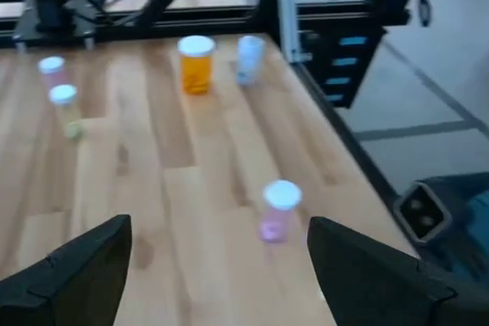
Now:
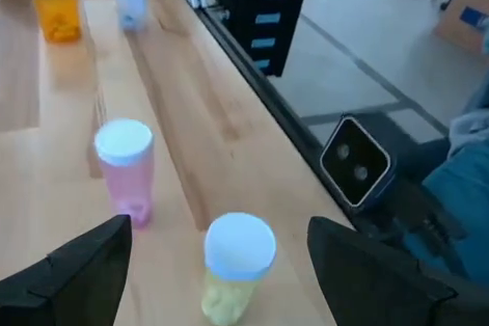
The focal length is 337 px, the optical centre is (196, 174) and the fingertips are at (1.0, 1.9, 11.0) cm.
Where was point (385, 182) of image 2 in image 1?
[445, 230]
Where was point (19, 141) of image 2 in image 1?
[187, 176]
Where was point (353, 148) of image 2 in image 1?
[423, 204]
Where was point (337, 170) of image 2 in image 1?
[411, 217]
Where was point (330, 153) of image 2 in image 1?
[406, 204]
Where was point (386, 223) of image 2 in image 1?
[443, 255]
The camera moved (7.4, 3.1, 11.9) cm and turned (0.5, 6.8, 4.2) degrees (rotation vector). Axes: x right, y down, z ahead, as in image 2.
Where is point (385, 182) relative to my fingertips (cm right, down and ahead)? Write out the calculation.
In image 1: (445, 230)
Lens distortion: small, but the point shifts too little to triangulate reliably
Depth ≈ 18.1 cm
Right of the camera ≈ 10.3 cm
Down from the camera ≈ 0.4 cm
From the fingertips = (right, down, depth) - fingertips = (10.3, 0.4, 18.1) - (1.0, 1.9, 11.0) = (9.3, -1.5, 7.1) cm
Is that point where the fingertips would close? no
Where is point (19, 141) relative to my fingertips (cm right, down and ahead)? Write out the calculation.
In image 1: (187, 176)
Lens distortion: small
Without the rotation = (187, 176) rotated by (-0.5, -6.8, -4.2) degrees = (147, 181)
Parallax in x = 147 - 19 = 128 px
Pixels from centre = 147 - 196 = -49 px
Depth = (focal length * move right - pixels from centre * move ahead) / parallax = (337 * 7.4 - (-49) * 11.9) / 128 = (2493.8 - (-583.1)) / 128 = 3076.9 / 128 = 24.0 cm
Right of the camera = (x - centre x) * depth / focal length = (19 - 196) * 24.0 / 337 = -12.6 cm
Down from the camera = (y - centre y) * depth / focal length = (141 - 174) * 24.0 / 337 = -2.4 cm
From the fingertips = (right, down, depth) - fingertips = (-12.6, -2.4, 24.0) - (1.0, 1.9, 11.0) = (-13.6, -4.3, 13.0) cm
Is that point where the fingertips would close? no
